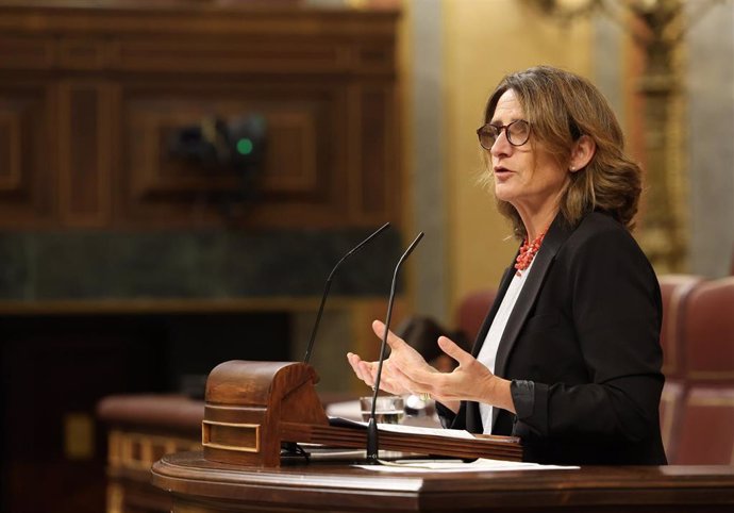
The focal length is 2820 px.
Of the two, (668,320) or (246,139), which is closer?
(668,320)

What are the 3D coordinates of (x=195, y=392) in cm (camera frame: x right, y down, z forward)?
(-57, 45, 932)

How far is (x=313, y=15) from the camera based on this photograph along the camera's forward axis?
1202 centimetres

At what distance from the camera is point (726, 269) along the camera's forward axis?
1244 centimetres

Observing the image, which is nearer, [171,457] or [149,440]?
[171,457]

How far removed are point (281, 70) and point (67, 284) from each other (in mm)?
1288

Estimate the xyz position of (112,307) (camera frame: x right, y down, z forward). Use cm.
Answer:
(-107, 21, 1186)

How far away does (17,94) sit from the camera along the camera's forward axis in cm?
1181

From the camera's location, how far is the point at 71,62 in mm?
11867

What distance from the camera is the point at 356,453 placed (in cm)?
433

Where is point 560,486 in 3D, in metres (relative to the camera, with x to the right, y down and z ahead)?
(0.24, 0.29, 3.54)

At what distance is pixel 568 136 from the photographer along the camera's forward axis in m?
4.61

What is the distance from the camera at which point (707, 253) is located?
495 inches

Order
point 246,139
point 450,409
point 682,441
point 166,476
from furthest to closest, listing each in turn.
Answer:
point 246,139 → point 682,441 → point 450,409 → point 166,476

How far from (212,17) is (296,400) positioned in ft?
26.3

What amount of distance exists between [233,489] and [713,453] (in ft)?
13.1

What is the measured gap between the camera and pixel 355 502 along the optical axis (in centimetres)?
348

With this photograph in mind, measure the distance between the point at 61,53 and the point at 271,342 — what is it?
189 centimetres

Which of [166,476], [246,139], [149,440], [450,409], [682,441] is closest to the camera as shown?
[166,476]

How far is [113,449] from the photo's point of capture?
9.80 metres

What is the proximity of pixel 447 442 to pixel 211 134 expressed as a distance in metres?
7.80

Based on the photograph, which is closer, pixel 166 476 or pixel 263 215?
pixel 166 476

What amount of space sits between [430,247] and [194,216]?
1322mm
